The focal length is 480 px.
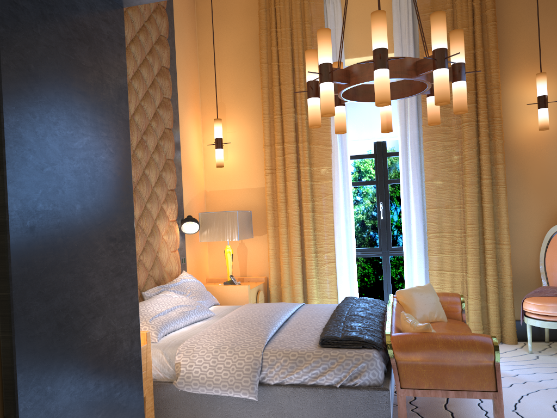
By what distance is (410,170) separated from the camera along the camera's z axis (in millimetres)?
4889

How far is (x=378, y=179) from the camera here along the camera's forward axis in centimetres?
534

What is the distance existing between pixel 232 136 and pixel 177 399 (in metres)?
3.24

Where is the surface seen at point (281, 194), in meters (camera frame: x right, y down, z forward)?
(0.03, -0.26, 5.15)

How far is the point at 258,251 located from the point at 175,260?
45.8 inches

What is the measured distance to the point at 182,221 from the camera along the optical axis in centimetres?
470

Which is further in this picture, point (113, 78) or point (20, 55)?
point (113, 78)

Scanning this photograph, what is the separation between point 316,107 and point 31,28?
2.26 metres

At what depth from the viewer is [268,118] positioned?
522 centimetres

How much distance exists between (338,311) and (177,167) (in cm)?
222

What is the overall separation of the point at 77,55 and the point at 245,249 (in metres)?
4.11

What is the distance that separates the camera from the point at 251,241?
5466 mm

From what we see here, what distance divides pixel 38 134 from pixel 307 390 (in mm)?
2118

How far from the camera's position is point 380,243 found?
17.6 feet

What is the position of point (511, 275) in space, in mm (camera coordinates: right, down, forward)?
(2236, 542, 4627)

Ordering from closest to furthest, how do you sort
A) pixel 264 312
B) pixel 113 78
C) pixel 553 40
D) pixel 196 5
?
pixel 113 78
pixel 264 312
pixel 553 40
pixel 196 5

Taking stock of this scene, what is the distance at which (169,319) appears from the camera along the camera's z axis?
3469 mm

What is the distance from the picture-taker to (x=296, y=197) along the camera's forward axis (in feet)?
16.8

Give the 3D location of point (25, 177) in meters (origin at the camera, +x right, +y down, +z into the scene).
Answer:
(-0.65, -0.11, 1.23)

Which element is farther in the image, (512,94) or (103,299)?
(512,94)

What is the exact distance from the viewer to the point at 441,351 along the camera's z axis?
2.74 m

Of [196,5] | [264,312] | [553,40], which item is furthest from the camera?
[196,5]
